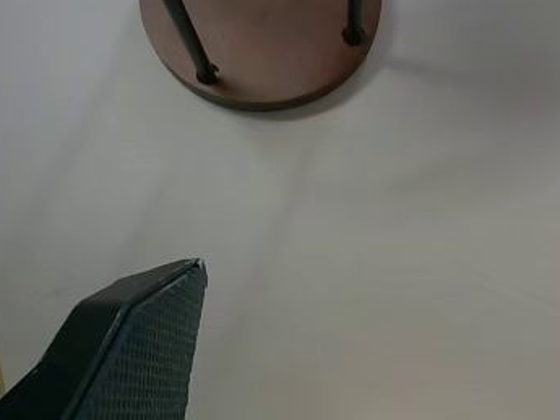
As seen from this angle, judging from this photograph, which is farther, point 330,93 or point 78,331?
point 330,93

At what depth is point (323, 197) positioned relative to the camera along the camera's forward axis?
26.3 cm

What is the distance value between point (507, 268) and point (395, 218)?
50 millimetres

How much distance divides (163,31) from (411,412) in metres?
0.19

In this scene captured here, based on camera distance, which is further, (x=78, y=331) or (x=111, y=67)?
(x=111, y=67)

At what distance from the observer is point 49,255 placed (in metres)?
0.26

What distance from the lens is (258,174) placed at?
0.875ft

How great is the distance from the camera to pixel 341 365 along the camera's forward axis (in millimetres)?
248

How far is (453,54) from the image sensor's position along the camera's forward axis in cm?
27.4

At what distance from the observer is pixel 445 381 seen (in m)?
0.25

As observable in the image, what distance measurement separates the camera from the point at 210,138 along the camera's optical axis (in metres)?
0.27

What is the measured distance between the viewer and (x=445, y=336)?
0.25m

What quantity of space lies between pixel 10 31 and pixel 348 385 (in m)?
0.20

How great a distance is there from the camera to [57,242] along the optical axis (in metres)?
0.26

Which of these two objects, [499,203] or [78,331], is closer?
[78,331]

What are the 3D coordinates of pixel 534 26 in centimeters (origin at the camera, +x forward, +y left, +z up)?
(27.4, -11.4, 8.3)

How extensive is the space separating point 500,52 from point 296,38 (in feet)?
0.30

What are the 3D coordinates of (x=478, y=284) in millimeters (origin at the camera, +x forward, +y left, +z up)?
(253, -80, -30)

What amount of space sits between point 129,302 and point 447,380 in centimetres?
19.3

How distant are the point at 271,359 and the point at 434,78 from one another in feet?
0.45

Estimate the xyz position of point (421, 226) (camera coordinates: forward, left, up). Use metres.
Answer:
(0.259, -0.058, -0.007)
